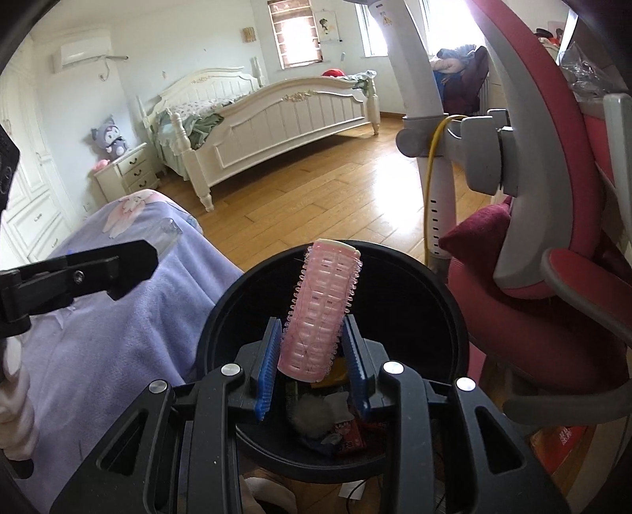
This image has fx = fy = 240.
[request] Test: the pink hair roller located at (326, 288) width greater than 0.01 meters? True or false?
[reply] True
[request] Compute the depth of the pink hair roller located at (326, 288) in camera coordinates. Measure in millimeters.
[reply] Depth: 113 millimeters.
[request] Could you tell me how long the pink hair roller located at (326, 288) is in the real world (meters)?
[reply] That's around 0.069 meters.
